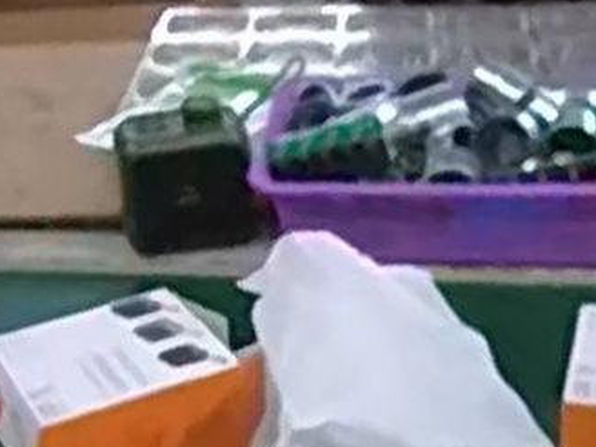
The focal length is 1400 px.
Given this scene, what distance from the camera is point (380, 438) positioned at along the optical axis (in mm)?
686

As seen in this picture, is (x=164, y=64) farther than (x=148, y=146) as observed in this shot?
Yes

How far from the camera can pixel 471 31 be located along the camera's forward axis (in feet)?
4.412

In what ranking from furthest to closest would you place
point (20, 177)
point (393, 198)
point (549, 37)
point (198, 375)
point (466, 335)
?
1. point (549, 37)
2. point (20, 177)
3. point (393, 198)
4. point (466, 335)
5. point (198, 375)

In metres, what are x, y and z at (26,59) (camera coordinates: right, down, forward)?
(-0.270, -0.164, 1.374)

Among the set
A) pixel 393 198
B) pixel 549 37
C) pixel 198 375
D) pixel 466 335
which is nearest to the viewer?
pixel 198 375

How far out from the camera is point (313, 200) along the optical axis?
2.948 ft

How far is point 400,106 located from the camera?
957 mm

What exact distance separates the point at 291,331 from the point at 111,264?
0.827ft

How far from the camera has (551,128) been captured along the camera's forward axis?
3.100ft

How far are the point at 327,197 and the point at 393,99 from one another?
0.106 m

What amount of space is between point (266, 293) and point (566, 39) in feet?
2.064

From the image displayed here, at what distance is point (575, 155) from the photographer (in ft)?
3.033

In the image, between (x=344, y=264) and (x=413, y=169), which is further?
(x=413, y=169)

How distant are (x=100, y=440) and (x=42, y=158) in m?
0.517

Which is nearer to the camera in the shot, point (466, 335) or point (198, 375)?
point (198, 375)

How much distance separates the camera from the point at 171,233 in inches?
38.23

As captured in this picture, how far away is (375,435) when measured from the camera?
68.4cm

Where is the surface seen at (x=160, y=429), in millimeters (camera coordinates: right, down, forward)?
(-70, 106, 719)

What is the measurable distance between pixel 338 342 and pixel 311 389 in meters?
0.037

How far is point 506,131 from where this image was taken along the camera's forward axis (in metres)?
0.941

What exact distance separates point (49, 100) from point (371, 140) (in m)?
0.447

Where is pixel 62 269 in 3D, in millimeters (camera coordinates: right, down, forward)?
(-163, 32, 963)
